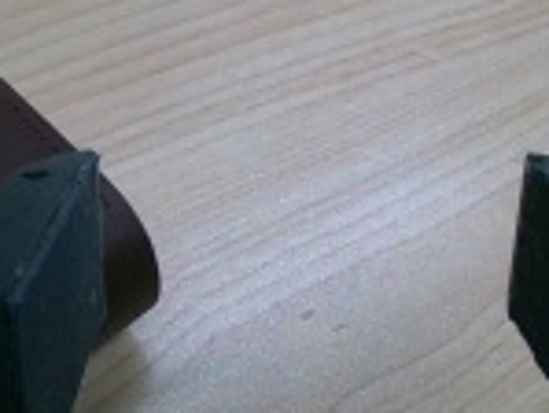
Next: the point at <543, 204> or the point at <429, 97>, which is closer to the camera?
point at <543, 204>
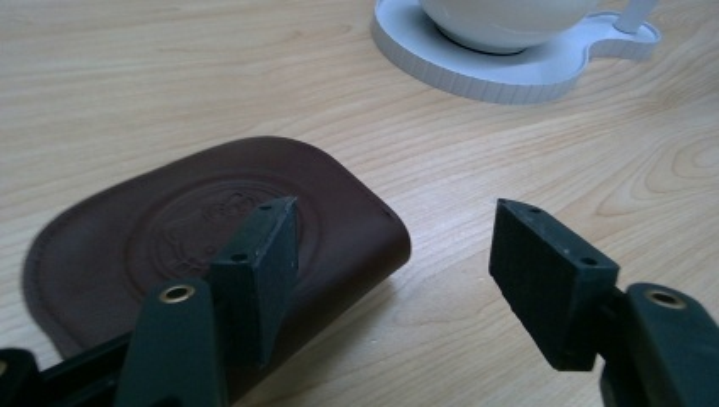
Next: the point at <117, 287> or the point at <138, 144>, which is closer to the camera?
point at <117, 287>
